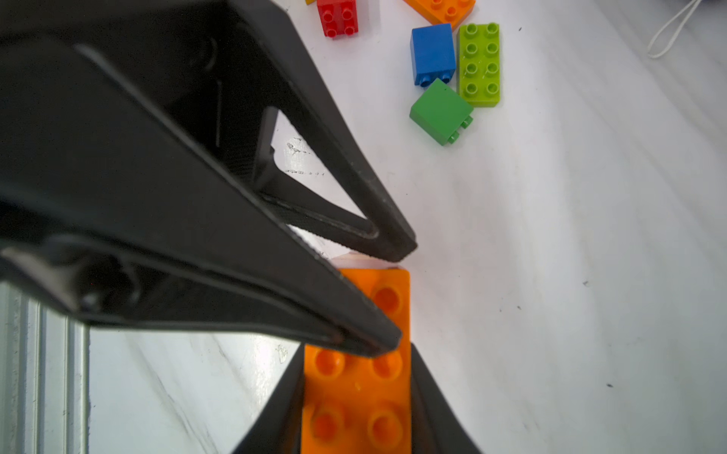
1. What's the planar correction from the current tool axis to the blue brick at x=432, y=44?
right: 0.061 m, up: 0.113 m
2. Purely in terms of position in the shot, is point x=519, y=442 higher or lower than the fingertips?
lower
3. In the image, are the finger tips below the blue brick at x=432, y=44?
yes
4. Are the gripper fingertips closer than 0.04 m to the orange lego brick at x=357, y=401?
yes
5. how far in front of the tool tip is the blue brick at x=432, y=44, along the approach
0.179 m
